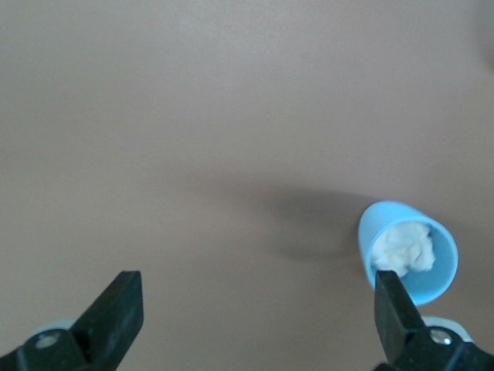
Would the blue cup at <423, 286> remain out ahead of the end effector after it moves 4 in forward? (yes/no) yes
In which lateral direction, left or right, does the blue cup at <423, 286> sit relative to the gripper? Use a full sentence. With respect to the fingers, the blue cup at <423, 286> is located on the right.
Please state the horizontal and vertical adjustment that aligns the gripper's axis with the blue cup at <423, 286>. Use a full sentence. In gripper coordinates, pointing the fingers straight at the blue cup at <423, 286> calls for a shift of 5.5 in to the right and 4.0 in down.
